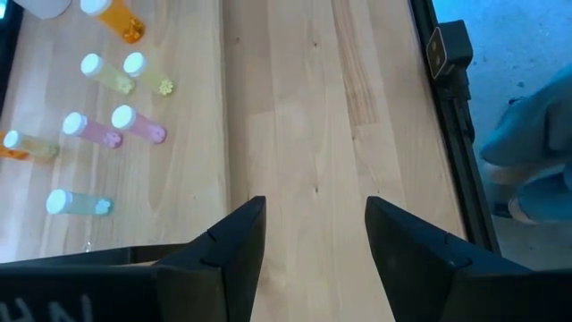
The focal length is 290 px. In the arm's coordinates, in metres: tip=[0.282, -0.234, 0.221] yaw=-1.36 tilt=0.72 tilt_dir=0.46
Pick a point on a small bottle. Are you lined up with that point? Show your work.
Small bottle: at (98, 70)
Spot straight below the gripper: (342, 248)
Gap right in the picture ≈ -0.271 m
Gap up in the picture ≈ 0.204 m
Picture right, in the arm's axes = (cos(yaw), sin(yaw)) = (cos(-1.36), sin(-1.36)) = (0.209, -0.978)
Picture up, in the arm's axes = (-sin(yaw), cos(yaw)) = (0.978, 0.209)
Move = gap right × picture right + gap up × picture up = -0.271 × (0.209, -0.978) + 0.204 × (0.978, 0.209) = (0.143, 0.308) m
Target = tip + move = (0.282, -0.234) + (0.143, 0.308) = (0.425, 0.074) m
Length of the move = √(0.143² + 0.308²) = 0.340 m
Lined up (within 0.02 m)? 0.340 ≥ 0.02, so no
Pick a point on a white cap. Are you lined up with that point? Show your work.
White cap: at (123, 116)
Spot straight below the gripper: (342, 248)
Gap right in the picture ≈ -0.219 m
Gap up in the picture ≈ 0.134 m
Picture right, in the arm's axes = (cos(yaw), sin(yaw)) = (cos(-1.36), sin(-1.36)) = (0.209, -0.978)
Picture up, in the arm's axes = (-sin(yaw), cos(yaw)) = (0.978, 0.209)
Move = gap right × picture right + gap up × picture up = -0.219 × (0.209, -0.978) + 0.134 × (0.978, 0.209) = (0.085, 0.242) m
Target = tip + move = (0.282, -0.234) + (0.085, 0.242) = (0.367, 0.008) m
Length of the move = √(0.085² + 0.242²) = 0.256 m
Lined up (within 0.02 m)? 0.256 ≥ 0.02, so no
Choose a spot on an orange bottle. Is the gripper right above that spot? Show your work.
Orange bottle: at (112, 14)
Spot straight below the gripper: (342, 248)
Gap right in the picture ≈ -0.274 m
Gap up in the picture ≈ 0.293 m
Picture right, in the arm's axes = (cos(yaw), sin(yaw)) = (cos(-1.36), sin(-1.36)) = (0.209, -0.978)
Picture up, in the arm's axes = (-sin(yaw), cos(yaw)) = (0.978, 0.209)
Move = gap right × picture right + gap up × picture up = -0.274 × (0.209, -0.978) + 0.293 × (0.978, 0.209) = (0.229, 0.329) m
Target = tip + move = (0.282, -0.234) + (0.229, 0.329) = (0.511, 0.095) m
Length of the move = √(0.229² + 0.329²) = 0.401 m
Lined up (within 0.02 m)? 0.401 ≥ 0.02, so no
